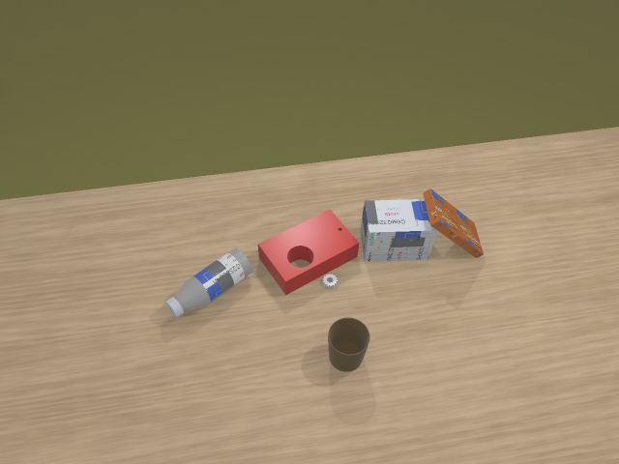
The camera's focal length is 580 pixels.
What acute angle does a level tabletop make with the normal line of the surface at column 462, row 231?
45°
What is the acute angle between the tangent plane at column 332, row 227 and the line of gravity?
90°
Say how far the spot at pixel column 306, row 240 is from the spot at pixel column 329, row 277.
7 centimeters
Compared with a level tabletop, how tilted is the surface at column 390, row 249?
90°
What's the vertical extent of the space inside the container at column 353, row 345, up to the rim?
6 centimeters
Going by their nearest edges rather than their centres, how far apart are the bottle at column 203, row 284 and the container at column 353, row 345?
17 centimeters
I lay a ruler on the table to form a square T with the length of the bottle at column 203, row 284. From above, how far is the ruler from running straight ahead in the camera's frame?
42°
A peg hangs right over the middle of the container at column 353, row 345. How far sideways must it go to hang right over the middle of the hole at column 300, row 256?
17 centimeters
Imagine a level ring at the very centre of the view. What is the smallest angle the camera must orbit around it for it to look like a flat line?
52°
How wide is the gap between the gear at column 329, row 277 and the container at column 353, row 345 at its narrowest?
9 centimeters
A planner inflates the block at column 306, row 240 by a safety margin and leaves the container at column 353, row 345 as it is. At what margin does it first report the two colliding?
11 centimeters
